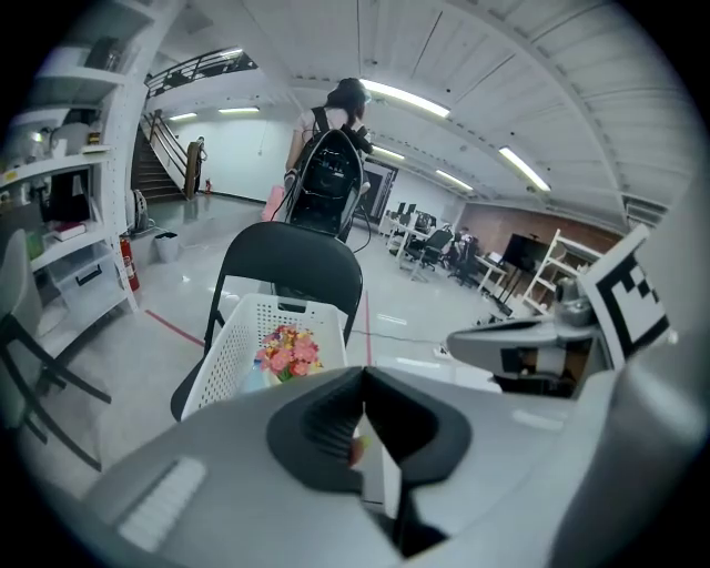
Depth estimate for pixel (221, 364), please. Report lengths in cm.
Depth: 25.4 centimeters.
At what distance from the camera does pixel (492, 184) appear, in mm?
Roughly 3653 millimeters.
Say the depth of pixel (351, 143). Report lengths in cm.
About 57.9 centimeters.
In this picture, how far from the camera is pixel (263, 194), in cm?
357.1 centimeters from the camera.
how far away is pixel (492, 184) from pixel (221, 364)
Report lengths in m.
6.068 meters
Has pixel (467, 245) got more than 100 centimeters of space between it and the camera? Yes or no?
Yes
